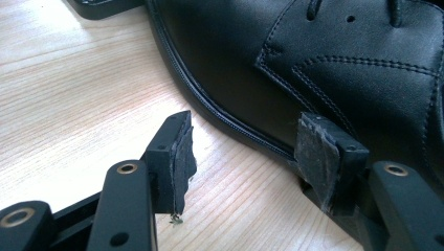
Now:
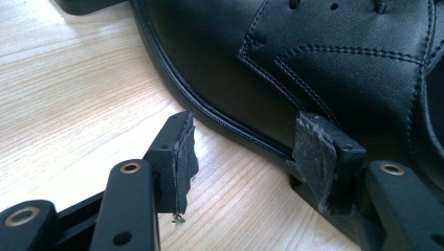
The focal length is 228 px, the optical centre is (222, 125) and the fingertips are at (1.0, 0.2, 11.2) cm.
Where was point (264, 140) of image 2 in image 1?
[276, 144]
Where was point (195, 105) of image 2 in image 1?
[209, 109]
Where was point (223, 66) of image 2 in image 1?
[240, 73]
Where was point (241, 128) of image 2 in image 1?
[254, 132]
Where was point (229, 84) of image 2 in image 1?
[245, 90]
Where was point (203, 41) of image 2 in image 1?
[221, 48]
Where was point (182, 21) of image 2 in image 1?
[200, 28]
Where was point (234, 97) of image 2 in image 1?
[248, 103]
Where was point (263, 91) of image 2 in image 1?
[279, 98]
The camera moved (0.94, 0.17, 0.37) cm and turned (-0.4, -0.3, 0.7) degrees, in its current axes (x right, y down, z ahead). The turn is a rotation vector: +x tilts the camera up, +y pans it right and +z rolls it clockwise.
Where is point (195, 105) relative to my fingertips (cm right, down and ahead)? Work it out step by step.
Same point in image 1: (209, 109)
Lens distortion: small
With the camera's turn undone = (209, 109) rotated by (0.4, 0.3, -0.7) degrees = (210, 108)
Parallax in x = 210 - 195 = 15 px
Pixels from centre = 210 - 222 = -12 px
Depth = (focal length * move right - pixels from centre * move ahead) / parallax = (228 * 0.94 - (-12) * 0.37) / 15 = (214.32 - (-4.44)) / 15 = 218.76 / 15 = 14.6 cm
Right of the camera = (x - centre x) * depth / focal length = (195 - 222) * 14.6 / 228 = -1.7 cm
Down from the camera = (y - centre y) * depth / focal length = (105 - 125) * 14.6 / 228 = -1.3 cm
From the fingertips = (right, down, depth) - fingertips = (-1.7, -1.3, 14.6) - (1.0, 0.2, 11.2) = (-2.7, -1.5, 3.4) cm
Would closing now pinch that exact spot? no
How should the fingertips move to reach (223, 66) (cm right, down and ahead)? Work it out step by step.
Same point in image 1: (240, 73)
Lens distortion: small
With the camera's turn undone = (240, 73) rotated by (0.4, 0.3, -0.7) degrees = (241, 71)
Parallax in x = 241 - 223 = 18 px
Pixels from centre = 241 - 222 = 19 px
Depth = (focal length * move right - pixels from centre * move ahead) / parallax = (228 * 0.94 - 19 * 0.37) / 18 = (214.32 - 7.03) / 18 = 207.29 / 18 = 11.5 cm
Right of the camera = (x - centre x) * depth / focal length = (223 - 222) * 11.5 / 228 = 0.1 cm
Down from the camera = (y - centre y) * depth / focal length = (66 - 125) * 11.5 / 228 = -3.0 cm
From the fingertips = (right, down, depth) - fingertips = (0.1, -3.0, 11.5) - (1.0, 0.2, 11.2) = (-0.9, -3.2, 0.3) cm
Would closing now pinch that exact spot? no
